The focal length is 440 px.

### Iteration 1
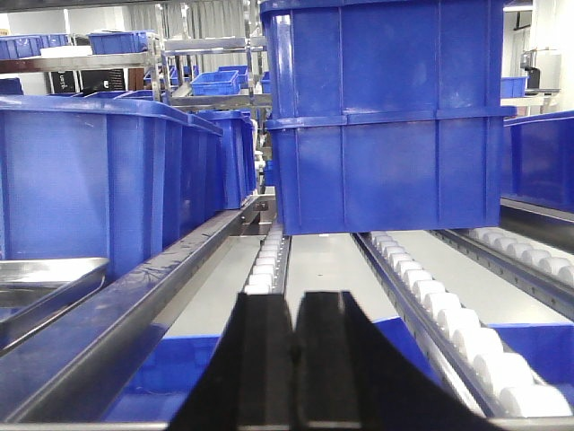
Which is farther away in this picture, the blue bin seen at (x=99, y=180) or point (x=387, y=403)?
blue bin seen at (x=99, y=180)
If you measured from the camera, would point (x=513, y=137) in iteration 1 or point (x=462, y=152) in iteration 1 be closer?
point (x=462, y=152) in iteration 1

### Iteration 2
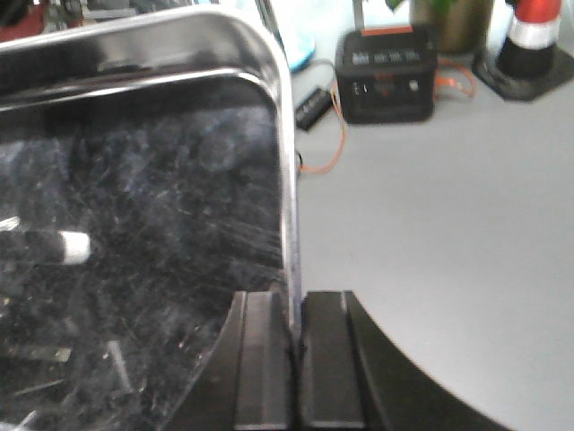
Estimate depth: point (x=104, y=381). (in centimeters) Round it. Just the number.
19
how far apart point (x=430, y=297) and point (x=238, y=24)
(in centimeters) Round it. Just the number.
115
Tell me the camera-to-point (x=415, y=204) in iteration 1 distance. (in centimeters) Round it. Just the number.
63

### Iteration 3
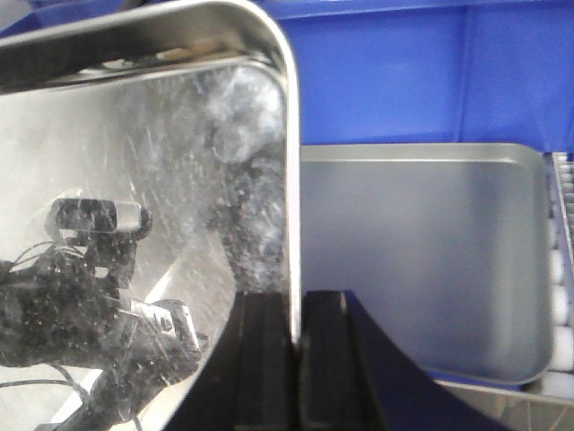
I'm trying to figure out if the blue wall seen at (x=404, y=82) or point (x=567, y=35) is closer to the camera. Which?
point (x=567, y=35)
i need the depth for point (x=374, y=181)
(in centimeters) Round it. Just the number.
44
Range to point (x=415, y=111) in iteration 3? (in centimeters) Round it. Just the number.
43
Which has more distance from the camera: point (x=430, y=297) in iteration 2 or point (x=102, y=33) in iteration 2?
point (x=430, y=297) in iteration 2
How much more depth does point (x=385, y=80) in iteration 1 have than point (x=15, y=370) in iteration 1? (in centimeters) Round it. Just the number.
40
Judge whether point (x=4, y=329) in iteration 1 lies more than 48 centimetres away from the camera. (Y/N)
N
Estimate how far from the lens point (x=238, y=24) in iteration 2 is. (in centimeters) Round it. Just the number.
17
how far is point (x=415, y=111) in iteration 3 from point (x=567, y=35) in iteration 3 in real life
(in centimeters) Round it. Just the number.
13
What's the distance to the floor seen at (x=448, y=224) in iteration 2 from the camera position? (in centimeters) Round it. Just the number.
123
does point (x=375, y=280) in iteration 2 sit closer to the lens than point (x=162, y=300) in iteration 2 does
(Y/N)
N
